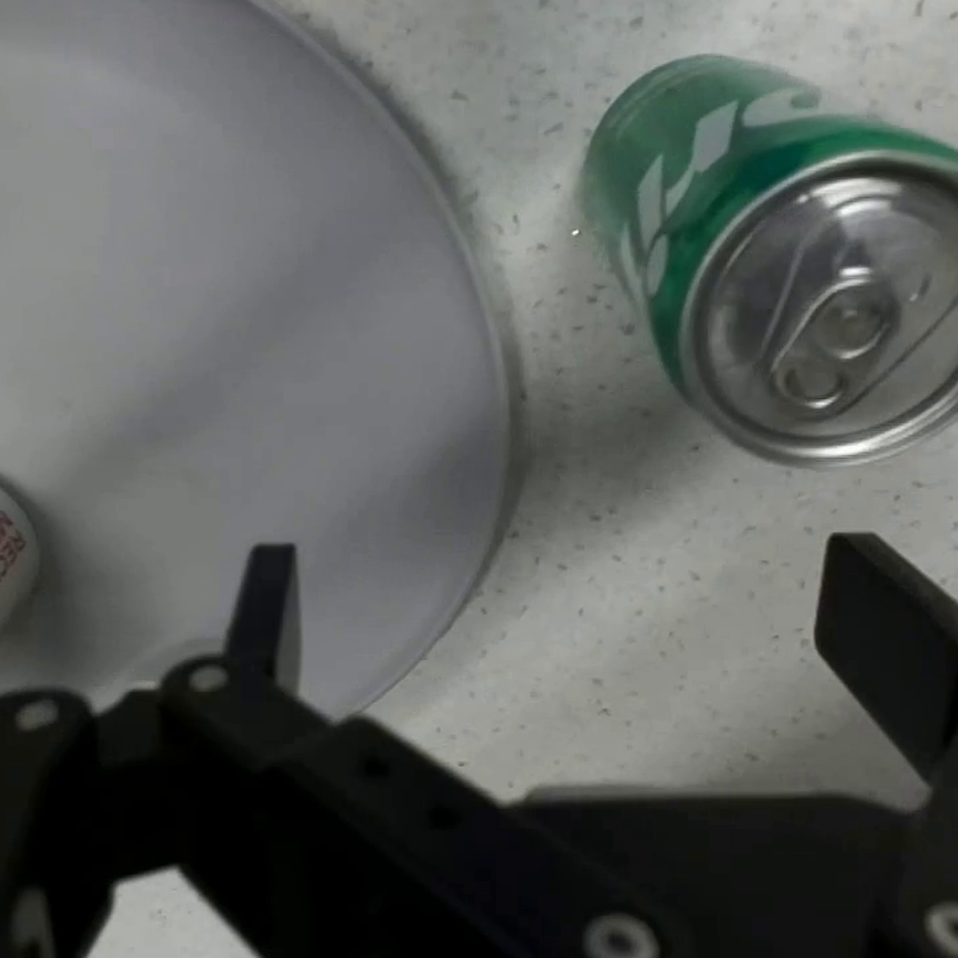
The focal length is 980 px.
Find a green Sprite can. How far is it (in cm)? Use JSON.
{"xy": [814, 237], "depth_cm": 14.9}
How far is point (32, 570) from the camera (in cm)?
29.1
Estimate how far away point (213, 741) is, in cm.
10.5
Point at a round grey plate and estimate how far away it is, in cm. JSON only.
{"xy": [33, 237], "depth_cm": 25.5}
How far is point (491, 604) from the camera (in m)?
0.30
